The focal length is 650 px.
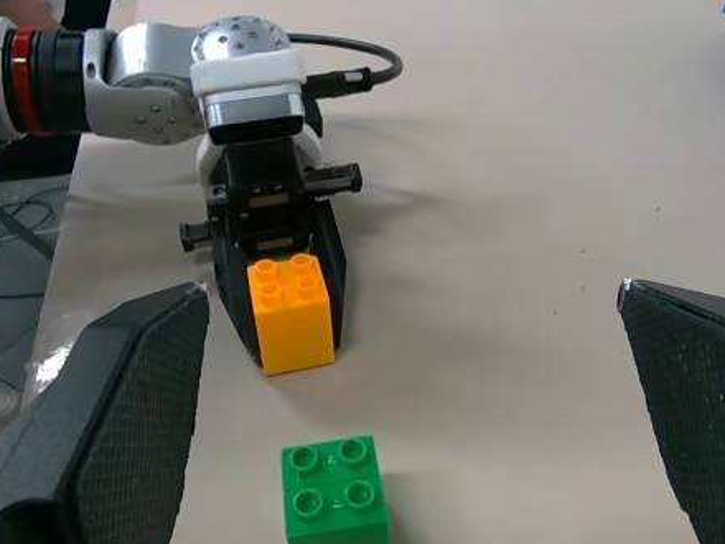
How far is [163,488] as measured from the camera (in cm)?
8.1

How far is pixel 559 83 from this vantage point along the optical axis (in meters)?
0.484

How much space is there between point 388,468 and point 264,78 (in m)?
0.163

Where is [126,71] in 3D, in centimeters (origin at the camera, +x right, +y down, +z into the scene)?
(-12.2, -10.4, 33.2)

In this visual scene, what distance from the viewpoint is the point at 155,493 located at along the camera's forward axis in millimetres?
78

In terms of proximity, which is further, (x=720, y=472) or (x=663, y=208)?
(x=663, y=208)

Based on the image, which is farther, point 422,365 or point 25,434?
point 422,365

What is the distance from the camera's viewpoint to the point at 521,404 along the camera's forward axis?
268 mm

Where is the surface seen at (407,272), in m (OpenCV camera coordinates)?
(0.023, 0.000, 0.333)

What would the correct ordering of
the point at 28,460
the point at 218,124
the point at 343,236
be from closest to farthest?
the point at 28,460 < the point at 218,124 < the point at 343,236

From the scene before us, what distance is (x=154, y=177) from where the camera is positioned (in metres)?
0.416

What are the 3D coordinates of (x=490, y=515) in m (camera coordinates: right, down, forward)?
(0.044, 0.084, 0.234)

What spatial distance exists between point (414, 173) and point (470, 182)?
3.5 centimetres

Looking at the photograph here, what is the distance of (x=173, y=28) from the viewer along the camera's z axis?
0.348 meters

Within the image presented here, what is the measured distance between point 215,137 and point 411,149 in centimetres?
17.8

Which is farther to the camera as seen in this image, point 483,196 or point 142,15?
point 142,15

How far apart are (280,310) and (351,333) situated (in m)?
0.050

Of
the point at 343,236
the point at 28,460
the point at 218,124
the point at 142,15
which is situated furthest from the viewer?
the point at 142,15

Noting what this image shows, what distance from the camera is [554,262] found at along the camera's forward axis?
332mm

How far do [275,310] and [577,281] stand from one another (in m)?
0.151

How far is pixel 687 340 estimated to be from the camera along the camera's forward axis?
0.085m

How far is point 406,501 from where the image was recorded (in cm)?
24.0

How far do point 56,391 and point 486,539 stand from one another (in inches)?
7.58
